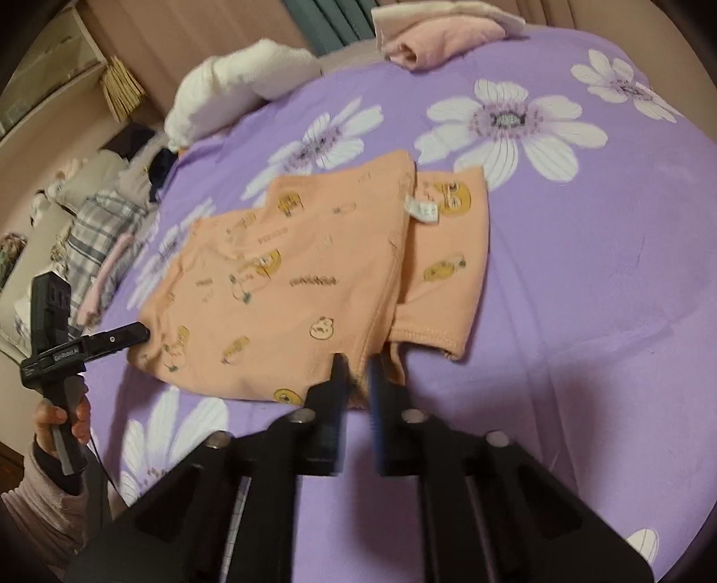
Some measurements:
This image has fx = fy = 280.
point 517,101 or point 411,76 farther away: Point 411,76.
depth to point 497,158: 207 millimetres.
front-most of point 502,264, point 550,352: Point 550,352.
